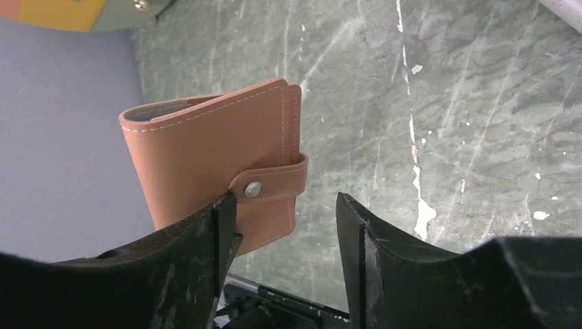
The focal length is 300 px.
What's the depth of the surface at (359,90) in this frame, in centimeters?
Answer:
28.3
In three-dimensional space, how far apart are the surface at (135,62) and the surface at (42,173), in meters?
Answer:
0.255
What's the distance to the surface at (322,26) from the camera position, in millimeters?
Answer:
295
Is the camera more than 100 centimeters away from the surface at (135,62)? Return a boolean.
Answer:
False
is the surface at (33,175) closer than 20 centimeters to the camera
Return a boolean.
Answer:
False
